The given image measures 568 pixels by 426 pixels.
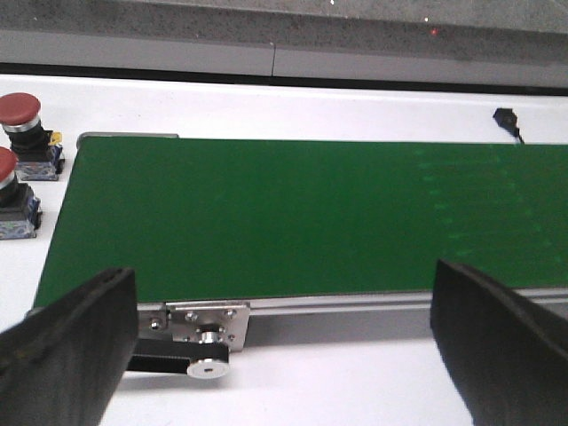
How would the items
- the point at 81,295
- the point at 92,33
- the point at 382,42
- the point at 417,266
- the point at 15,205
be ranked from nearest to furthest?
the point at 81,295, the point at 417,266, the point at 15,205, the point at 92,33, the point at 382,42

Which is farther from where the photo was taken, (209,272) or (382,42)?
(382,42)

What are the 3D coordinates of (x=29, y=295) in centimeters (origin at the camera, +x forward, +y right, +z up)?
(33.2, -19.3, -7.7)

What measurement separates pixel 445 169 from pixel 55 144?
34.5 cm

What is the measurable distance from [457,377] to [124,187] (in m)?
0.280

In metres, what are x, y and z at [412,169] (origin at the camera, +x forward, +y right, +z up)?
(0.373, 0.109, 0.021)

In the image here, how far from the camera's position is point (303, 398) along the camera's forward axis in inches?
12.09

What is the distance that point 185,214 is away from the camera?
1.034 feet

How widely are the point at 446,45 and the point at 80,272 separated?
46.8 centimetres

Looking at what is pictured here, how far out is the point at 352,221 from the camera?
0.328 meters

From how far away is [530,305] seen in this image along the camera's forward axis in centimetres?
8.1

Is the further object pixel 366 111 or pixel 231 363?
pixel 366 111

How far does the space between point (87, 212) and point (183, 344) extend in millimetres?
114

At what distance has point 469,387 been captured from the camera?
0.092 metres

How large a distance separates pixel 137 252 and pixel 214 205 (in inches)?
2.53

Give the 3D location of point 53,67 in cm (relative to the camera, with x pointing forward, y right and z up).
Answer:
(51.4, -27.1, 14.8)

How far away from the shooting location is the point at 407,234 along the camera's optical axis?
0.325 m

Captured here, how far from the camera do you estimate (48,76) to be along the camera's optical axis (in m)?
0.508

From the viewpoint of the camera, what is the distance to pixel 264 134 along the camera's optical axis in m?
0.489

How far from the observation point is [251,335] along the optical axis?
0.329m

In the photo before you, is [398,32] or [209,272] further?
[398,32]

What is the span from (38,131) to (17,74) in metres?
0.191

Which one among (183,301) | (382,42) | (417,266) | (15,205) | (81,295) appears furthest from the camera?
(382,42)
